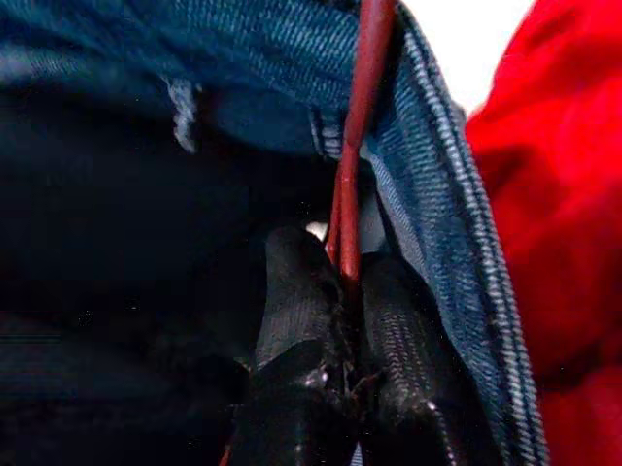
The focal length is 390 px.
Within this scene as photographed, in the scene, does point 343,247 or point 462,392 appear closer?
point 462,392

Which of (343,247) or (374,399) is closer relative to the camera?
(374,399)

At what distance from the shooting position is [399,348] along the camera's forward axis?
5.9 centimetres

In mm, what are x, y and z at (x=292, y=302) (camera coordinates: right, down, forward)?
(-3, 12, 66)

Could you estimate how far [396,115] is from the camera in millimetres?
74

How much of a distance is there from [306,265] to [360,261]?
0.042 ft

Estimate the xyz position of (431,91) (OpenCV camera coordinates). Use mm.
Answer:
(20, -22, 63)

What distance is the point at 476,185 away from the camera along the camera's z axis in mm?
61

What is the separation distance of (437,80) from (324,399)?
5.1cm

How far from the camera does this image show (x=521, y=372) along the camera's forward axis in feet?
0.20

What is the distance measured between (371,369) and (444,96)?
45 mm

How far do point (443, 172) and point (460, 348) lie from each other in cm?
3.1

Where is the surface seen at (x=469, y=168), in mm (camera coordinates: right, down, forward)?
(26, -10, 63)

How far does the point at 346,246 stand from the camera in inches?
3.21

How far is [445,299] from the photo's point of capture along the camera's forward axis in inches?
2.73

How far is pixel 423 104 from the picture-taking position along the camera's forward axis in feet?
0.21

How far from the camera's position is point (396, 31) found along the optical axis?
6.2 cm

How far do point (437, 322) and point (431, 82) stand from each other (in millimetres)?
40

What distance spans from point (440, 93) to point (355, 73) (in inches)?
0.59

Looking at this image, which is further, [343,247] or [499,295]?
[343,247]

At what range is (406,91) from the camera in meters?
0.07
